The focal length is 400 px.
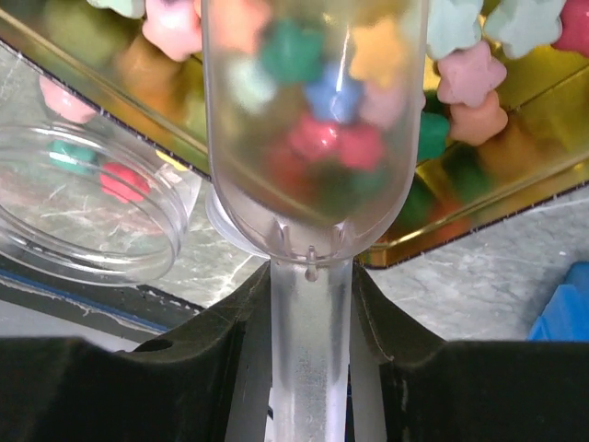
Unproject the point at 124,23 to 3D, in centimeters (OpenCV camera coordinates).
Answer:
(-5.6, -6.6, 13.7)

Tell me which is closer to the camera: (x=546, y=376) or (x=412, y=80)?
(x=546, y=376)

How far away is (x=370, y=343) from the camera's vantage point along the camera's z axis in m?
0.074

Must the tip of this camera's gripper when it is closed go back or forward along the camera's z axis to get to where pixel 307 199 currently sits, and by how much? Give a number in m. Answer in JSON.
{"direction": "back", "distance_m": 0.039}

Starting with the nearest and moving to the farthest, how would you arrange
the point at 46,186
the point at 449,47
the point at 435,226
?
1. the point at 449,47
2. the point at 435,226
3. the point at 46,186

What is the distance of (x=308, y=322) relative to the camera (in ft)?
0.397

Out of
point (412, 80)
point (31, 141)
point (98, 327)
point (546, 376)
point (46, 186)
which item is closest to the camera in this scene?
point (546, 376)

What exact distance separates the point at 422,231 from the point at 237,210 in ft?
0.262

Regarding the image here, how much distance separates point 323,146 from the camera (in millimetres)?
104

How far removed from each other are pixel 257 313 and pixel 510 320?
0.287 metres

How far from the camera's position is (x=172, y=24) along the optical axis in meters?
0.135

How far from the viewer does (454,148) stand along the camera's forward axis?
0.557ft

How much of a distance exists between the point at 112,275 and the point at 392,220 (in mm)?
269

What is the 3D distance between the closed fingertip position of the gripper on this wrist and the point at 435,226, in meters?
0.051

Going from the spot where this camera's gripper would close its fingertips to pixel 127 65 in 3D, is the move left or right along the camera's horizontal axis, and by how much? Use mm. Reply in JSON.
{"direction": "left", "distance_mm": 60}

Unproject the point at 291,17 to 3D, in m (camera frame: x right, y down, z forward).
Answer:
(-0.001, -0.048, 0.095)

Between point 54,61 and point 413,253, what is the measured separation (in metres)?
0.132

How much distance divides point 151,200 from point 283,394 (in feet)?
0.488

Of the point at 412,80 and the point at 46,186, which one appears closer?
the point at 412,80

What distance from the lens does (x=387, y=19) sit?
0.095m

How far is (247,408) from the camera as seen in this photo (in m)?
0.084

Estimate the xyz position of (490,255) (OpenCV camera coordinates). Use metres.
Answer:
(0.124, 0.022, 0.243)

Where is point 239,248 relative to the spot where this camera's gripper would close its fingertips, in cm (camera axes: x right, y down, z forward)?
(-4.3, 0.0, 12.3)

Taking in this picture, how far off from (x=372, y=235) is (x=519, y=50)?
78 mm

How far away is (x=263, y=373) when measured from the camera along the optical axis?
10.4 centimetres

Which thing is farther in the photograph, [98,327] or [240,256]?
[98,327]

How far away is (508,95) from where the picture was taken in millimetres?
147
